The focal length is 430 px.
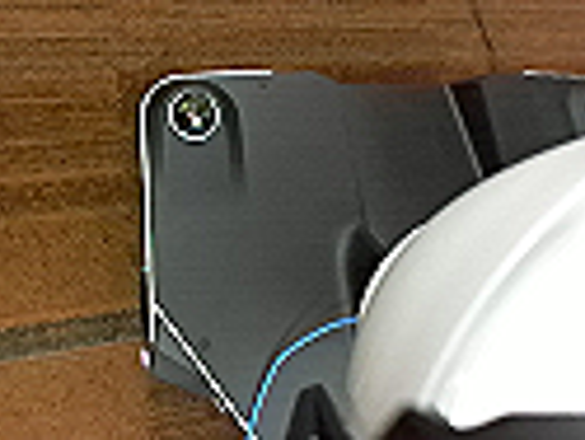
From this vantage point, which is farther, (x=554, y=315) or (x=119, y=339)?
(x=119, y=339)

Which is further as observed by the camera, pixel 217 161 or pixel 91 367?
pixel 91 367

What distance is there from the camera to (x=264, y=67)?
76.7 centimetres

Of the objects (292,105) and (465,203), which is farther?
(292,105)

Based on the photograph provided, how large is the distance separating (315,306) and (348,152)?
7.29 inches

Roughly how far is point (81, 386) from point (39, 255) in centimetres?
21.1

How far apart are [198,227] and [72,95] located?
42.4cm

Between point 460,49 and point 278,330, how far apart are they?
0.745 metres

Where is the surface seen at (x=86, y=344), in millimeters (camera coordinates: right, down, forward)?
(-318, 191, 639)

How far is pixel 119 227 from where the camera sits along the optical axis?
0.671 meters

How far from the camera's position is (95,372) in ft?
2.092

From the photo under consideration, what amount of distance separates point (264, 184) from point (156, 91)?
0.512 ft

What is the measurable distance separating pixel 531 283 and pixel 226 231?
0.317 meters

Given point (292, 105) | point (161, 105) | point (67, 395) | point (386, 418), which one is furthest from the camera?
point (67, 395)

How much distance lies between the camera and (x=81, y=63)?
2.255 feet

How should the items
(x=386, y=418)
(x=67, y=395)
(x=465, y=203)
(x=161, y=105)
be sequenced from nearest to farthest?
(x=386, y=418), (x=465, y=203), (x=161, y=105), (x=67, y=395)

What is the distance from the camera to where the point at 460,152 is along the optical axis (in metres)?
0.569

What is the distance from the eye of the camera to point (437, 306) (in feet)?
0.474

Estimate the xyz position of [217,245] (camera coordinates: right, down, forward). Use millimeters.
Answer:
(-75, 26, 421)

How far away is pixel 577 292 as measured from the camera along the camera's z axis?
151mm

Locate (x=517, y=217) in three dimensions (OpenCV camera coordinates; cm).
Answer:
(7.3, -0.1, 14.2)

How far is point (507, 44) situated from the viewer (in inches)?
35.88

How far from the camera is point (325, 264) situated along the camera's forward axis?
1.449 ft
